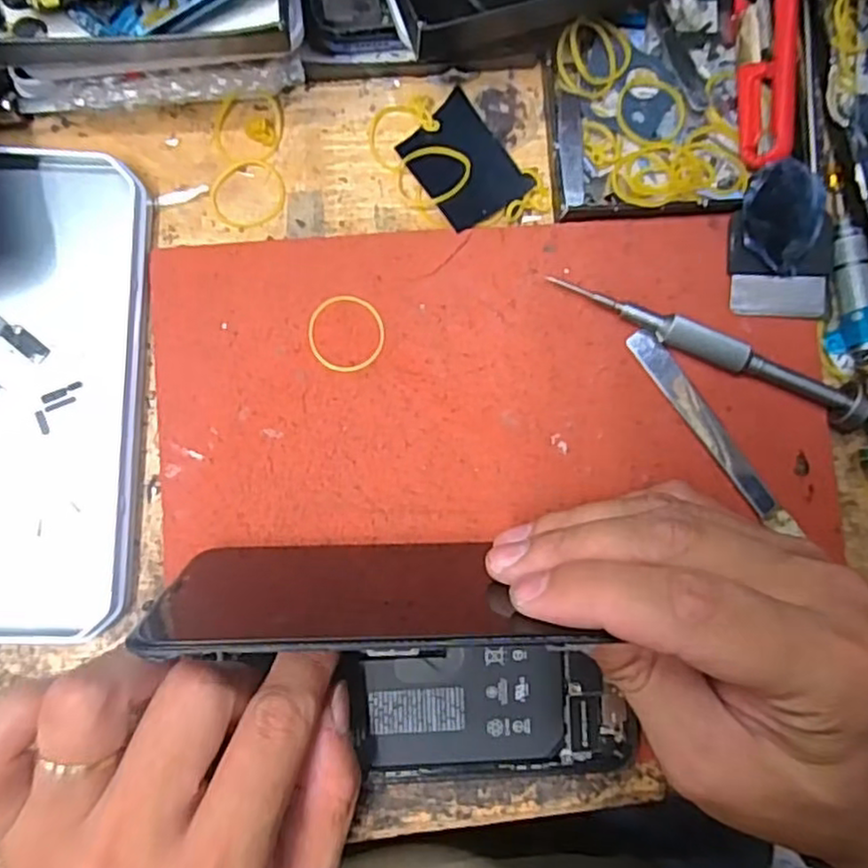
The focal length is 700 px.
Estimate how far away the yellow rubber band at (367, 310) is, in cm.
26.3
